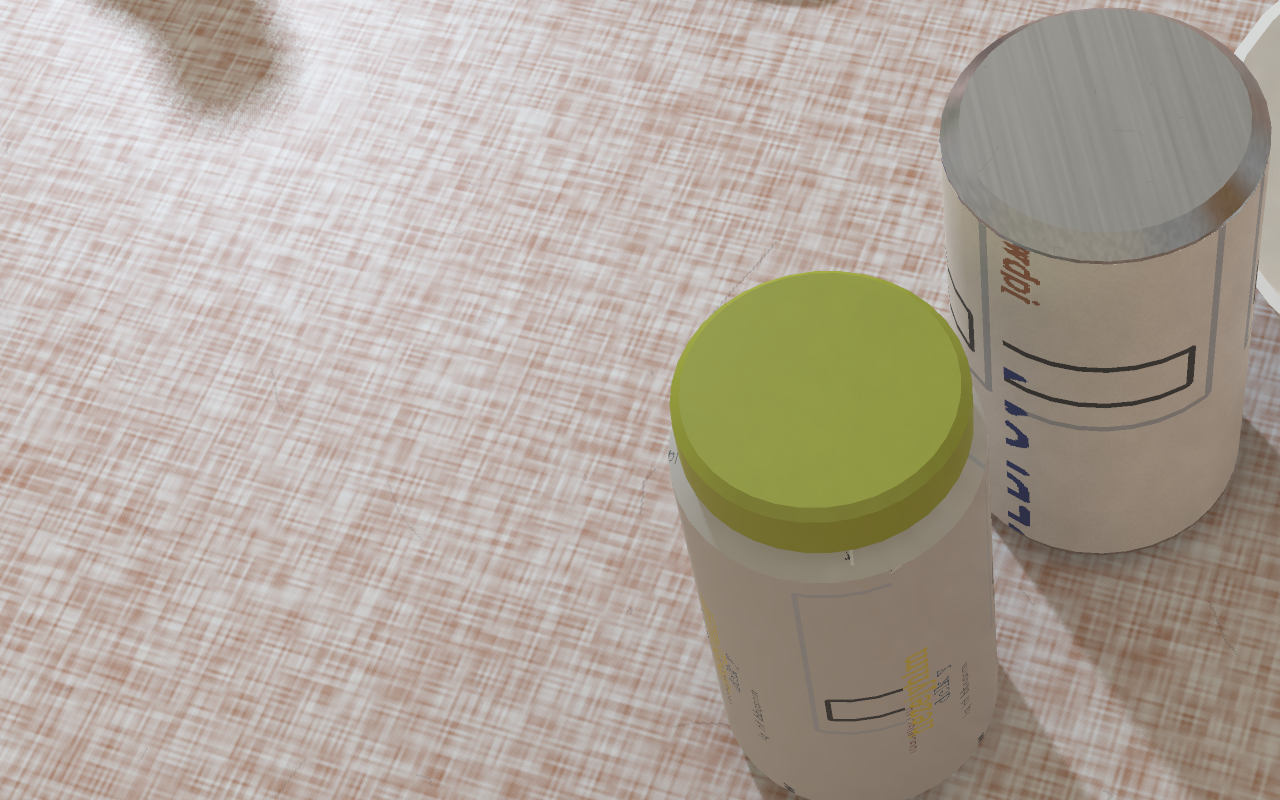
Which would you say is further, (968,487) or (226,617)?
(226,617)

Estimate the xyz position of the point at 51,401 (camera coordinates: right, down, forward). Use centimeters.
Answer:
(-15.2, 0.0, 66.7)

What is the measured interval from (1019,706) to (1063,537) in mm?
41

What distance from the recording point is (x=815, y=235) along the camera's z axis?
0.663 meters

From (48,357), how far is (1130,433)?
0.288 meters

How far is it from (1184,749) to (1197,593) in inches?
1.57

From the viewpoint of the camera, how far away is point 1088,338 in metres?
0.524

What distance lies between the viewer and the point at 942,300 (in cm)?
64.7

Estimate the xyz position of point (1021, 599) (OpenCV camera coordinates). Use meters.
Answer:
(0.088, 0.046, 0.597)

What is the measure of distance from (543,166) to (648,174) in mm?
29

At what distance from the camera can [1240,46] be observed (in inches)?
24.58

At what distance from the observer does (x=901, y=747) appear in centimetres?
54.5

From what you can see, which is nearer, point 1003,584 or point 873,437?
point 873,437

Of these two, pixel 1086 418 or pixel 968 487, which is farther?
pixel 1086 418

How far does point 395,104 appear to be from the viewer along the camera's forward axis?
708mm

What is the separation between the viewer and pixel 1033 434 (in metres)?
0.562

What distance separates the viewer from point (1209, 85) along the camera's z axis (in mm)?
518

